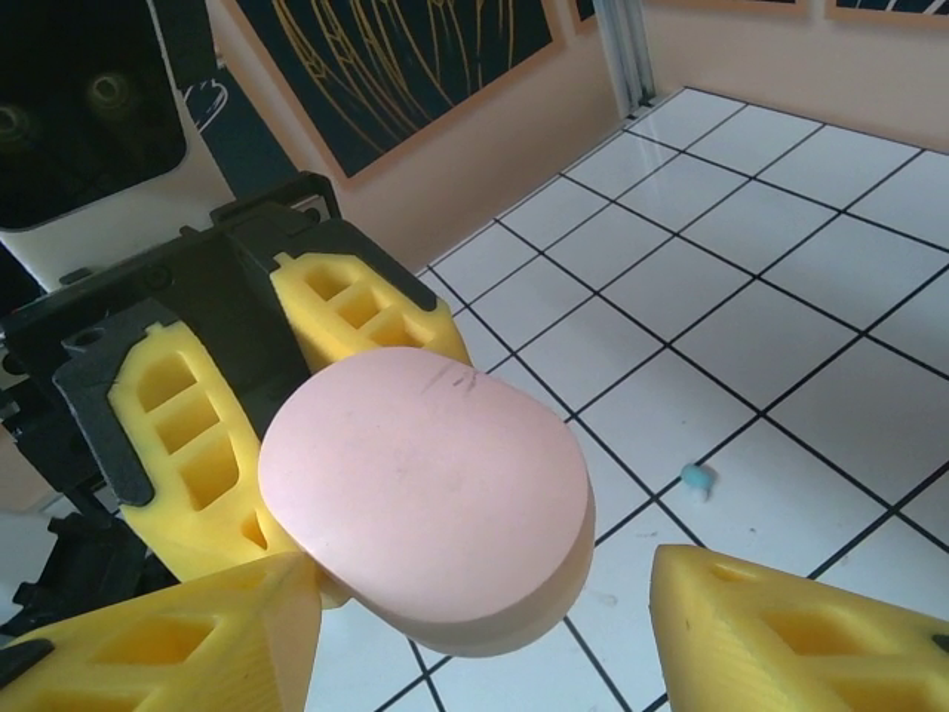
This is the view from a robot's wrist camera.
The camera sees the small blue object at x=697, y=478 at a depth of 40.3cm.
